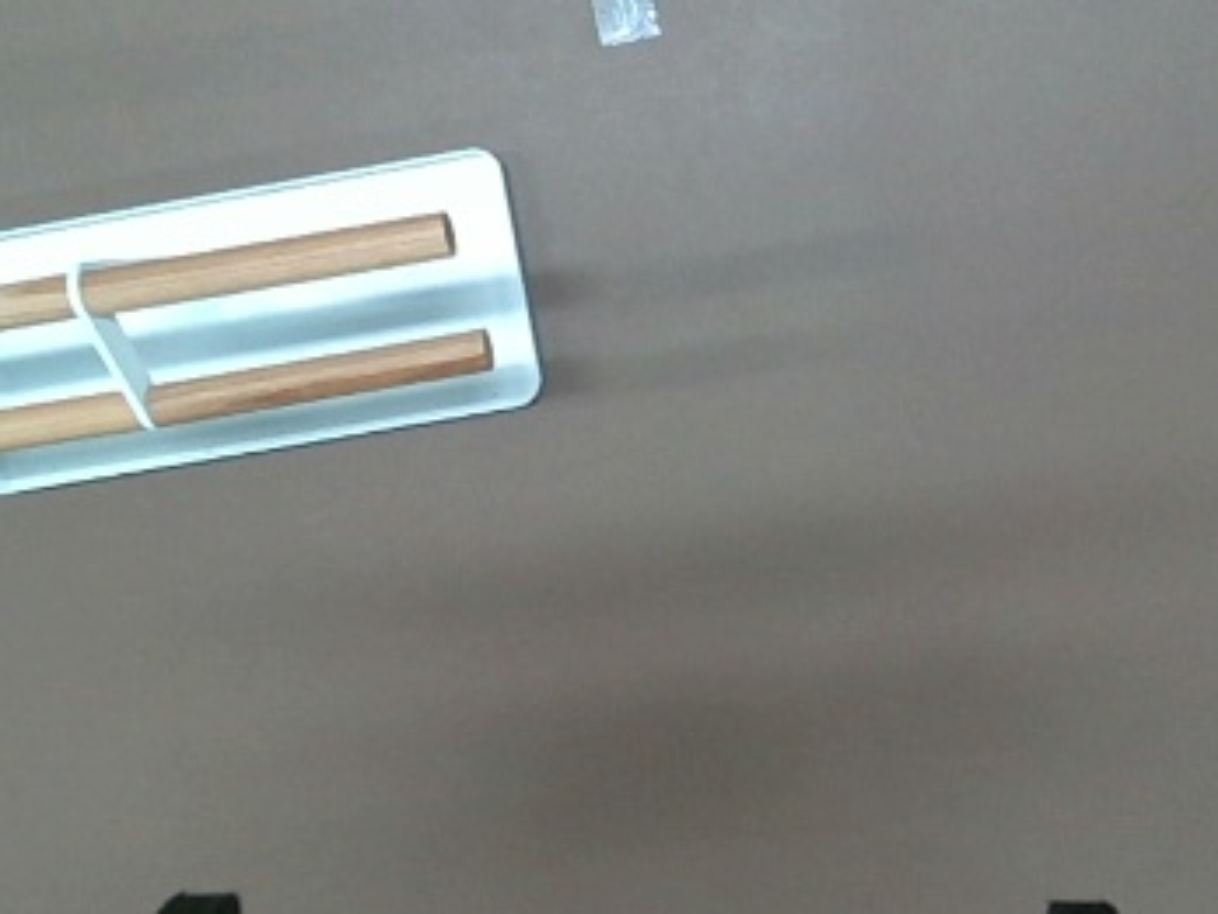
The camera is 559 millimetres above the table.
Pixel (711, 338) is 0 millimetres above the table.
